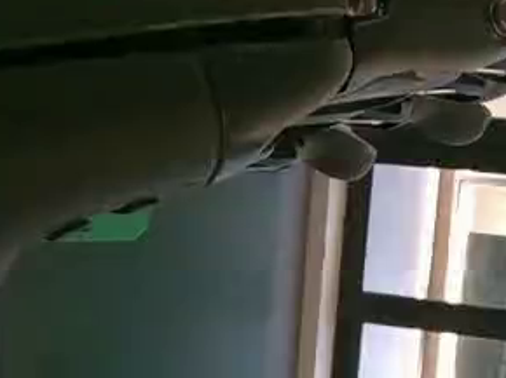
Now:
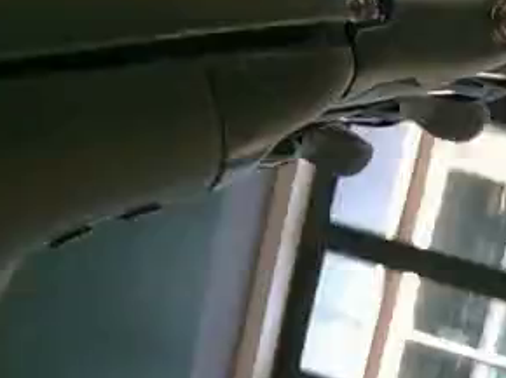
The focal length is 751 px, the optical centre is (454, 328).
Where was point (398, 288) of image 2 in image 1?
[436, 351]
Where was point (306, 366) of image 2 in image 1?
out of view
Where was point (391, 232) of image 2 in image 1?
[422, 296]
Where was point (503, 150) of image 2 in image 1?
out of view
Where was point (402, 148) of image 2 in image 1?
[421, 215]
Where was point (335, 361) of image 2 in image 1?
out of view
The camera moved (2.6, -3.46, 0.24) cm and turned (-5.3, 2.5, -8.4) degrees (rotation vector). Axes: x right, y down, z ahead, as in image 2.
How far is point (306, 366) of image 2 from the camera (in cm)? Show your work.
In image 1: out of view, so can't triangulate
Estimated depth ≈ 250.6 cm
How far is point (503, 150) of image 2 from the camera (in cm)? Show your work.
In image 1: out of view, so can't triangulate
Estimated depth ≈ 224.1 cm
